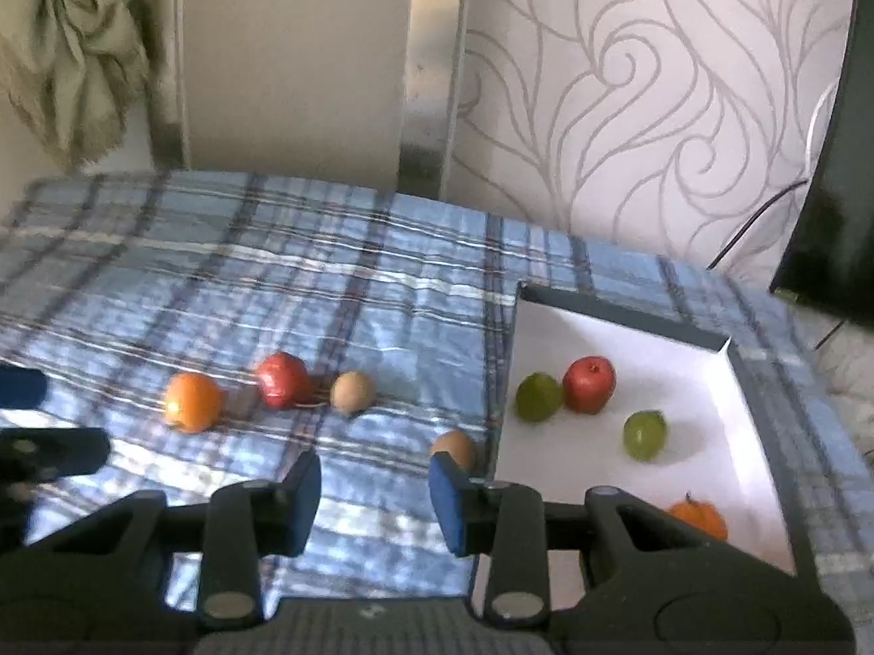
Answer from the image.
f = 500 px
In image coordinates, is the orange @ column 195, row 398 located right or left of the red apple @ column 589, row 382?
left

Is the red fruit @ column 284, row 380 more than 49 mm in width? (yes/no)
No.

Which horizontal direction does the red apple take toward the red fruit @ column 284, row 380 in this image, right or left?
left

